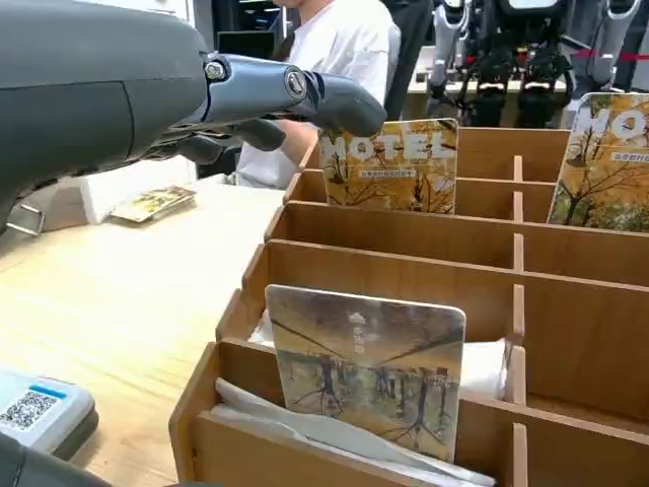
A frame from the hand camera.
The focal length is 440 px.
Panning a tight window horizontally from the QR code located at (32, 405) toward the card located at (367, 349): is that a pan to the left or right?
right
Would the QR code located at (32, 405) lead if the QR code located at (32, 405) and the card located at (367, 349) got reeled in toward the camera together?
no
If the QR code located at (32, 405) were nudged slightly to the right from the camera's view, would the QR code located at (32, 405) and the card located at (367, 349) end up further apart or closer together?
closer together
